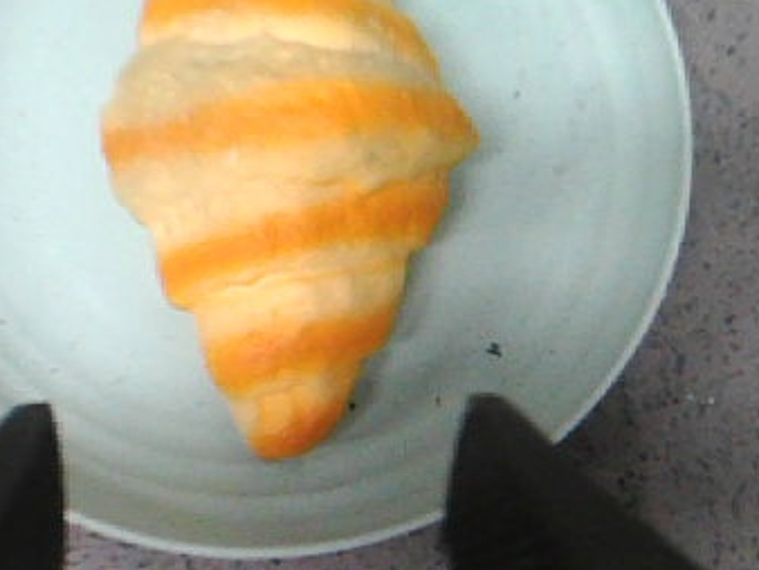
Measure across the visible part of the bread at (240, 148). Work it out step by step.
Physical size ≈ 7.7 cm
Opposite edges: (130, 208), (427, 48)
Size in the image = √((427 - 130)² + (208 - 48)²) = 337 px
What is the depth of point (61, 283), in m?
0.265
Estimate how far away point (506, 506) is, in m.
0.111
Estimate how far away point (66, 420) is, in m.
0.254
